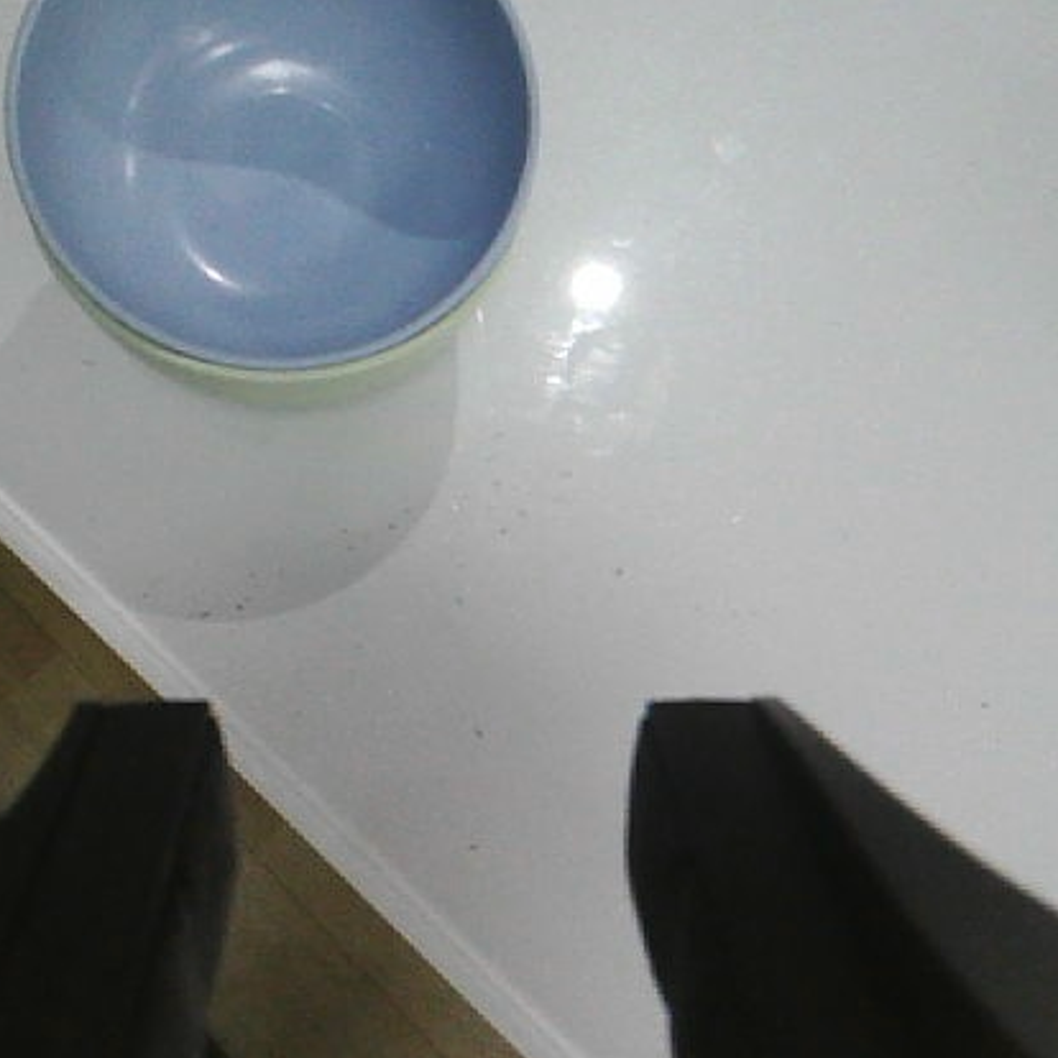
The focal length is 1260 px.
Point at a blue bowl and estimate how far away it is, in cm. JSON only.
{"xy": [269, 100], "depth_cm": 37.6}
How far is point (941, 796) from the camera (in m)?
0.34
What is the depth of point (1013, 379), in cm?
38.4
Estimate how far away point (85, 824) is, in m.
0.09
